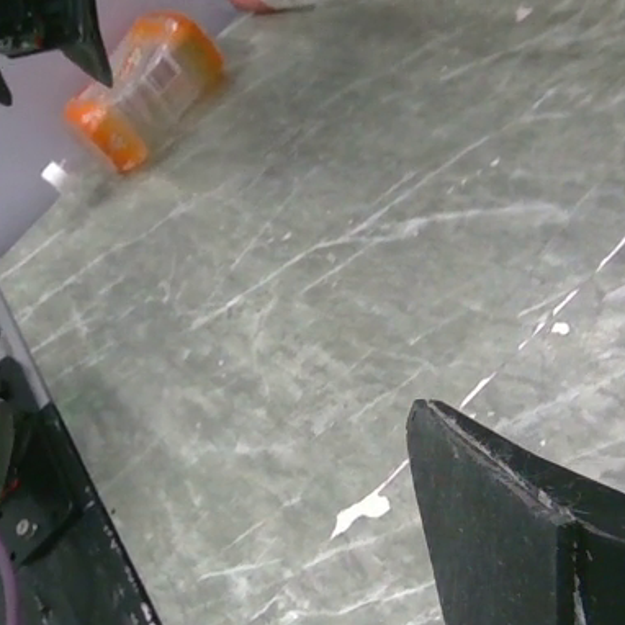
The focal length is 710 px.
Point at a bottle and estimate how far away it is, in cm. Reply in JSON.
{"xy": [169, 61], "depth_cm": 61.8}
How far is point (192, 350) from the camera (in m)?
0.49
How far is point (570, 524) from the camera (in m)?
0.08
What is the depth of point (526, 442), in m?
0.33
